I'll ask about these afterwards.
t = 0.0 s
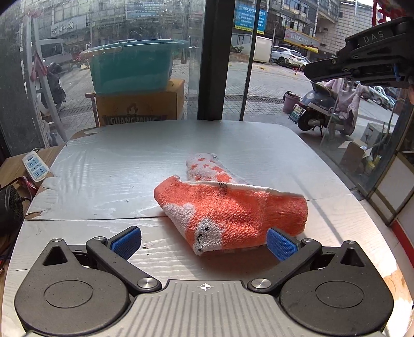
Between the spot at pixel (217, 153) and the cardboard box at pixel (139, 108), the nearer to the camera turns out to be the spot at pixel (217, 153).
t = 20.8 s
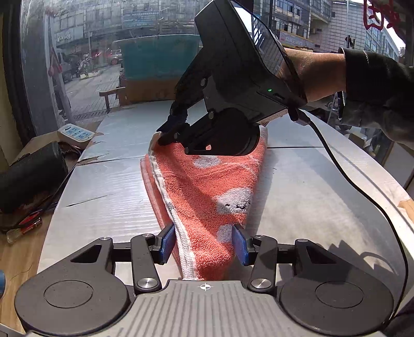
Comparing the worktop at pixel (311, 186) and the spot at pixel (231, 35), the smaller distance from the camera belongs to the spot at pixel (231, 35).
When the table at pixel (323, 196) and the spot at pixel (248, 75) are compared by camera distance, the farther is the table at pixel (323, 196).
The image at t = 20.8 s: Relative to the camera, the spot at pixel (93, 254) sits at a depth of 80mm.
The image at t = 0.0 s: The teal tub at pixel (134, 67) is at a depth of 468mm.
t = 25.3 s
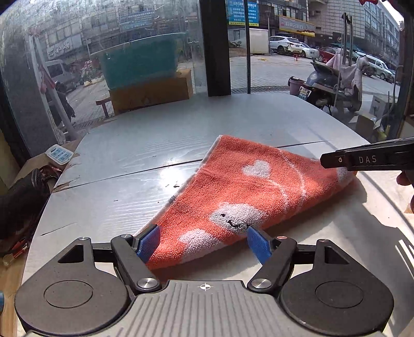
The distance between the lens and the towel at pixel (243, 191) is 215mm.
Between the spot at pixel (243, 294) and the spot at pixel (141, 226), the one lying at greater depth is the spot at pixel (141, 226).
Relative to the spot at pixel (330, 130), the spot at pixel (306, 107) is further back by 108mm.
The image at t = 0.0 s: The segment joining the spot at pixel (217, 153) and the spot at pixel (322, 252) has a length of 339mm.
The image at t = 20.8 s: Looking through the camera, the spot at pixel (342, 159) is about 331mm away.
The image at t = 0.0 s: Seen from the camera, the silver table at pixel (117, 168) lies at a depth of 344mm.
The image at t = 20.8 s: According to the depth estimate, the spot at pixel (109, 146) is 329mm from the camera.
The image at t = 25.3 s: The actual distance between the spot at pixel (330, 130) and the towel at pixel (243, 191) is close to 303mm.
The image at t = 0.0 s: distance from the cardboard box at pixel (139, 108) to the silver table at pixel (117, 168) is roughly 339mm
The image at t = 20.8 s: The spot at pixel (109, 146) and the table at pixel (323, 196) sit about 374mm from each other.
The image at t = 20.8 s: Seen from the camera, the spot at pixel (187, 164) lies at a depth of 256mm.
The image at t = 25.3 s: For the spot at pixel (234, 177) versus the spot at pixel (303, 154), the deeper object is the spot at pixel (303, 154).
